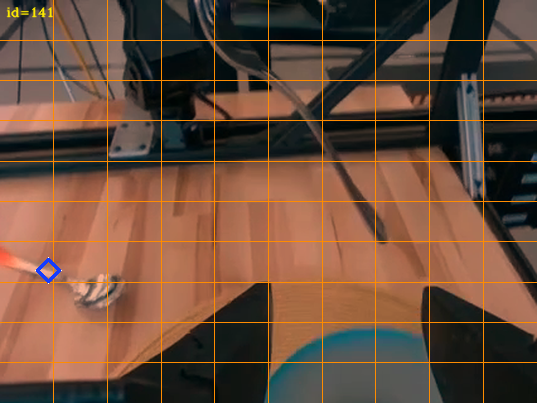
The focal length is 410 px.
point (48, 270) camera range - 40 centimeters.
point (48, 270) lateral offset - Left by 28 centimeters.
